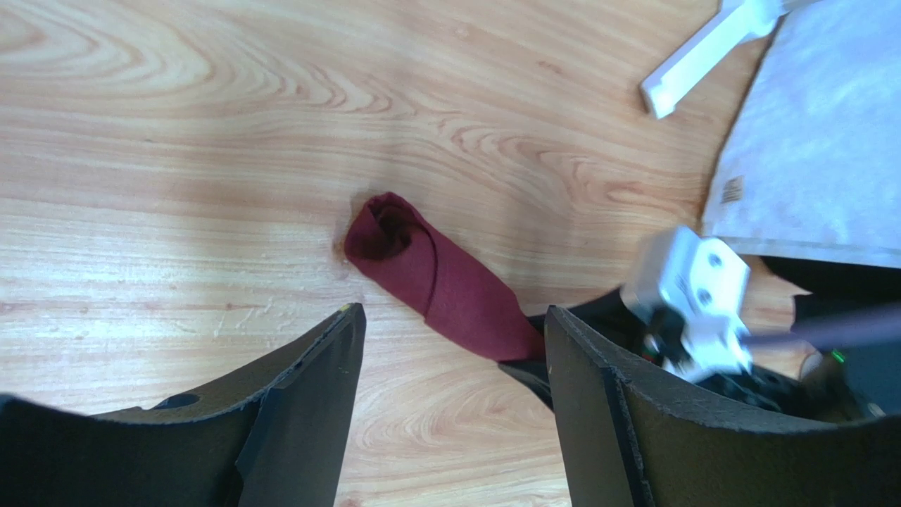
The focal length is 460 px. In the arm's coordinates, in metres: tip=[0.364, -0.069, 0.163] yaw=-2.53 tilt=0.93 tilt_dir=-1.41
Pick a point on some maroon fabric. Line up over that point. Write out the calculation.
Maroon fabric: pixel (398, 251)
Going straight down, the gripper lands at: (330, 272)
Gap right in the picture: about 0.035 m
Gap up in the picture: about 0.015 m
Picture right, in the arm's axes = (cos(yaw), sin(yaw)) = (cos(-2.53), sin(-2.53)) = (-0.819, -0.574)
Picture up, in the arm's axes = (-sin(yaw), cos(yaw)) = (0.574, -0.819)
Move = gap right * picture right + gap up * picture up = 0.035 * (-0.819, -0.574) + 0.015 * (0.574, -0.819) = (-0.020, -0.032) m
New position = tip + move = (0.364, -0.069) + (-0.020, -0.032) = (0.344, -0.101) m
Distance to move = sqrt((-0.020)^2 + (-0.032)^2) = 0.038 m
Lined up before moving (within 0.02 m)? 0.038 >= 0.02, so no
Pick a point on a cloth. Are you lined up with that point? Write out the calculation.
Cloth: pixel (805, 187)
Going straight down, the gripper lands at: (330, 272)
Gap right in the picture: about 0.381 m
Gap up in the picture: about 0.068 m
Picture right, in the arm's axes = (cos(yaw), sin(yaw)) = (cos(-2.53), sin(-2.53)) = (-0.819, -0.574)
Picture up, in the arm's axes = (-sin(yaw), cos(yaw)) = (0.574, -0.819)
Move = gap right * picture right + gap up * picture up = 0.381 * (-0.819, -0.574) + 0.068 * (0.574, -0.819) = (-0.273, -0.274) m
New position = tip + move = (0.364, -0.069) + (-0.273, -0.274) = (0.091, -0.343) m
Distance to move = sqrt((-0.273)^2 + (-0.274)^2) = 0.387 m
Lined up (within 0.02 m)? 0.387 >= 0.02, so no
